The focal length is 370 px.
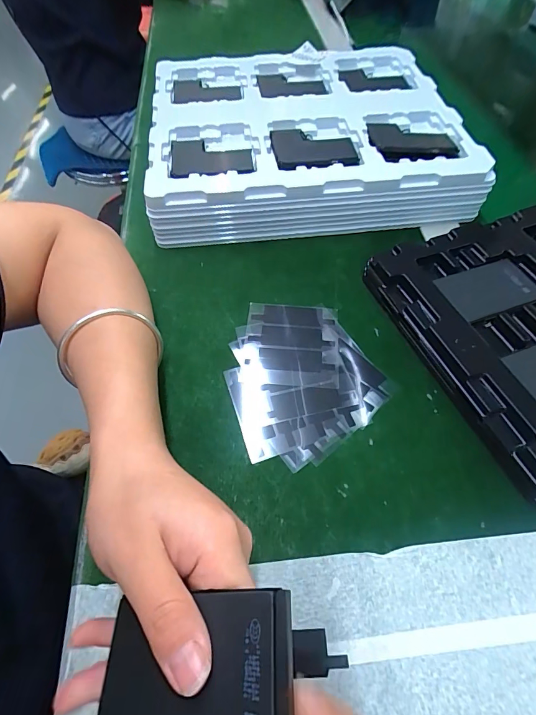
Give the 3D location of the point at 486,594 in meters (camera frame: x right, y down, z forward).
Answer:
(0.124, 0.134, 0.210)

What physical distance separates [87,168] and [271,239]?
97.3cm

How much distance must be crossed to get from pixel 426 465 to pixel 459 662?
103 mm

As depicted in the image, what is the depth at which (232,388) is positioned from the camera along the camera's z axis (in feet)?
0.923

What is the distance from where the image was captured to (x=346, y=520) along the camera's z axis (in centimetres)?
23.0

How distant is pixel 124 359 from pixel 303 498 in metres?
0.141

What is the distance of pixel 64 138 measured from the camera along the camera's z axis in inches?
41.35

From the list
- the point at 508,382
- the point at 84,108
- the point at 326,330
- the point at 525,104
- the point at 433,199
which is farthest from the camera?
the point at 525,104

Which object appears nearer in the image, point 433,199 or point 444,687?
point 444,687

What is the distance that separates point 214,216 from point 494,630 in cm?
35.8

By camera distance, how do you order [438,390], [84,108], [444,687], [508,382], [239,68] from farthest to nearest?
[84,108] → [239,68] → [438,390] → [508,382] → [444,687]

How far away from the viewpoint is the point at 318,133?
1.310 ft

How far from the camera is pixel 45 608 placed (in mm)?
243

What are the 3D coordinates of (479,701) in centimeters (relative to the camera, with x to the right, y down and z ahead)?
(10.6, 17.2, 18.5)

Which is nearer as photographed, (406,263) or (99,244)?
(99,244)

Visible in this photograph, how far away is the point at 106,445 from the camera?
0.187 metres

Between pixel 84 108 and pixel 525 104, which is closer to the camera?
pixel 84 108

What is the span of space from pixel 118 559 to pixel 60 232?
222 millimetres

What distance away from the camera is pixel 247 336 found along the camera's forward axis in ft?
1.002

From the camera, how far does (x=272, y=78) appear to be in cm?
50.1

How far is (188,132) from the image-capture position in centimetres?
38.4

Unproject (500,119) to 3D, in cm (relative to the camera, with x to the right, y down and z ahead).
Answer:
(67.0, -68.6, 106.7)

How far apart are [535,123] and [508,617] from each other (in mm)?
1333
